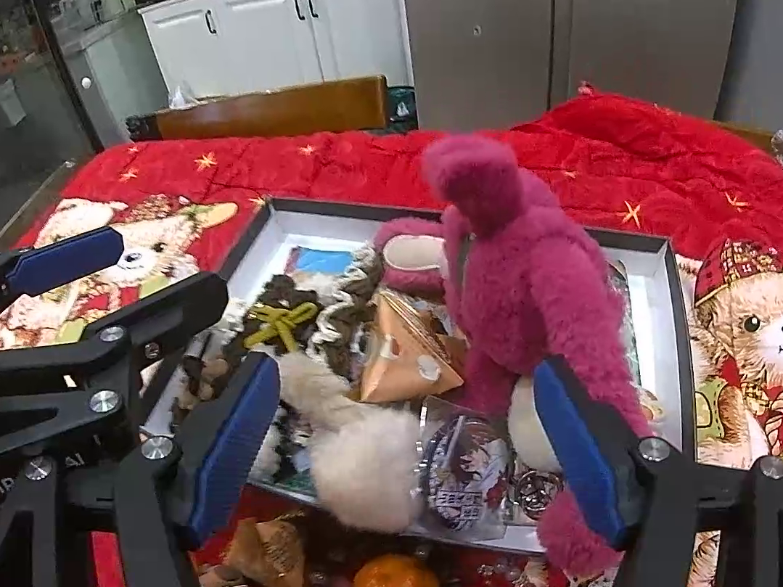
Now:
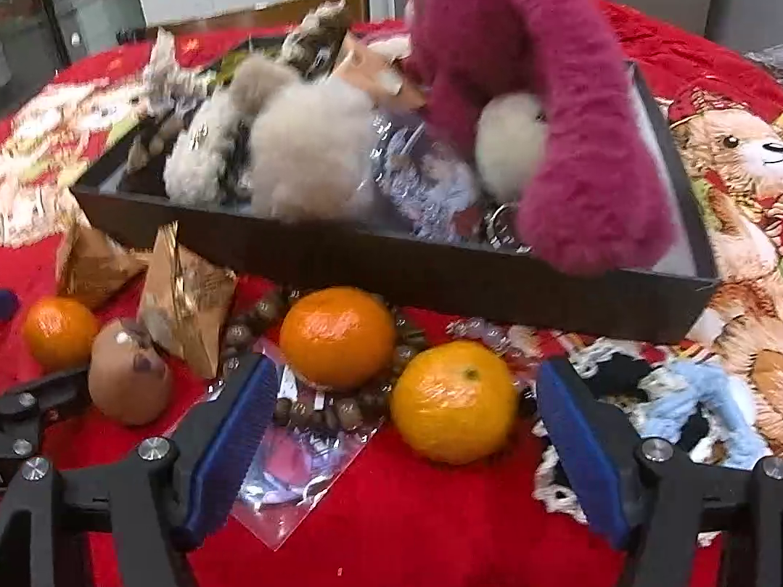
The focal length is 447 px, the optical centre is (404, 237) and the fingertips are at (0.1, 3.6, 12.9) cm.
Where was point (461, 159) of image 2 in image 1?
[494, 437]
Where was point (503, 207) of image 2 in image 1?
[529, 471]
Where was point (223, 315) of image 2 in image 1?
[303, 563]
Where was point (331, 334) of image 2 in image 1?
out of view
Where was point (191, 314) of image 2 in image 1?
[280, 575]
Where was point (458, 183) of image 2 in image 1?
[490, 464]
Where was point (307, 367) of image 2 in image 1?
out of view
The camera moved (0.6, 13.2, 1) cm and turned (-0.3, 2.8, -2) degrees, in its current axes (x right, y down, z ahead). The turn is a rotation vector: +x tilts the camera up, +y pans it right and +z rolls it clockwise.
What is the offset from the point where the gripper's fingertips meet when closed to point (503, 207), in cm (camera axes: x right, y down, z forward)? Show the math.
In image 1: (529, 471)
Lens distortion: too large to triangulate
Depth by eye: about 19.0 cm
Right of the camera = (x - centre x) * depth / focal length = (503 - 404) * 19.0 / 447 = 4.2 cm
Down from the camera = (y - centre y) * depth / focal length = (207 - 237) * 19.0 / 447 = -1.3 cm
Offset = (right, down, depth) - fingertips = (4.2, -1.3, 19.0) - (0.1, 3.6, 12.9) = (4.1, -4.9, 6.1) cm
Between the fingers? no
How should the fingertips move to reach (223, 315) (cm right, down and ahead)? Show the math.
In image 1: (303, 563)
Lens distortion: too large to triangulate
Depth by eye: about 16.5 cm
Right of the camera: about -7.2 cm
Down from the camera: about 3.1 cm
Offset = (right, down, depth) - fingertips = (-7.2, 3.1, 16.5) - (0.1, 3.6, 12.9) = (-7.3, -0.5, 3.6) cm
Between the fingers? no
